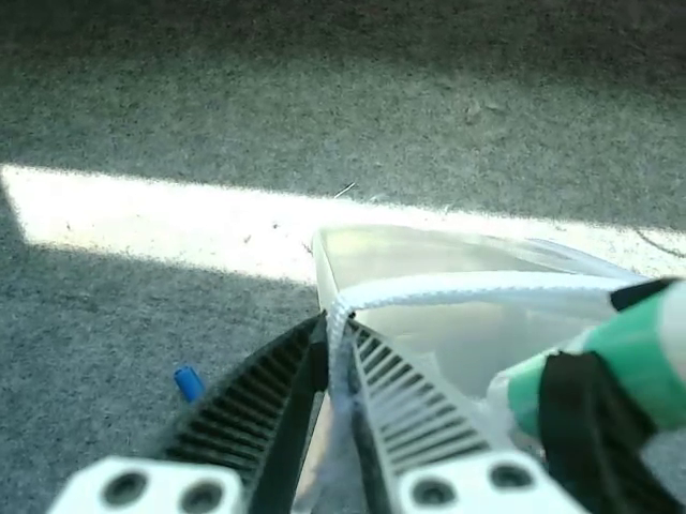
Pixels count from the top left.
[request] Quick one: depth of the spot at (577,205)? Don't use digits.
[reply] Thirteen inches.
[request] I need to know which is nearer the camera, the spot at (369,92) or the spot at (65,407).
[reply] The spot at (65,407).
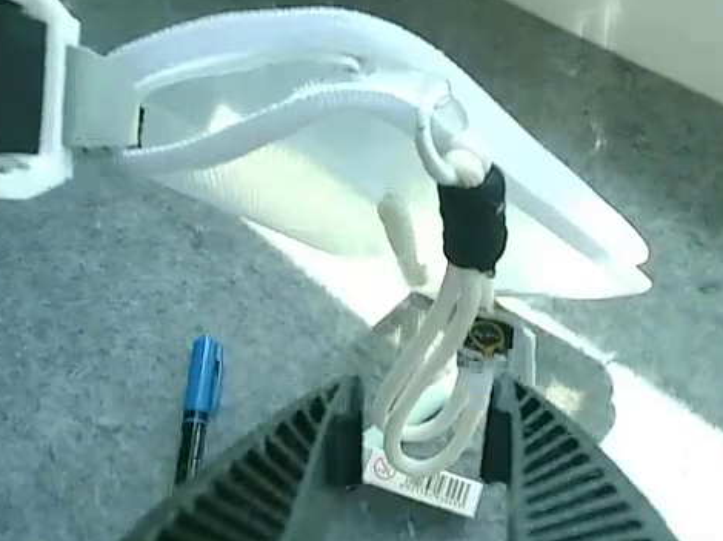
[request] Quick one: depth of the spot at (108,529)? Don't use digits.
[reply] Thirteen inches.
[request] I need to know which is nearer the camera, the spot at (694,215) or the spot at (163,441).
[reply] The spot at (163,441).
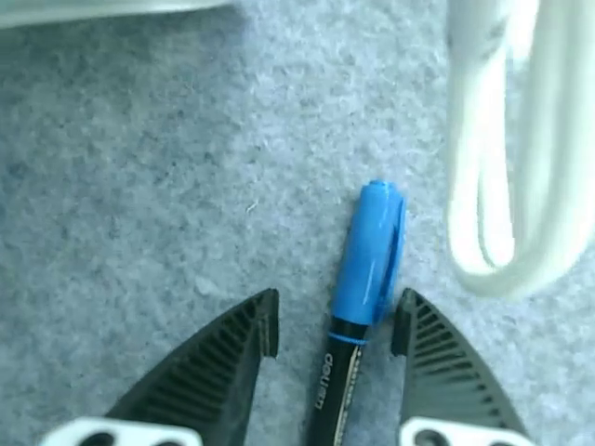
[request] Quick one: depth of the marker pen at (372,245)? Don't use digits.
[reply] Five inches.
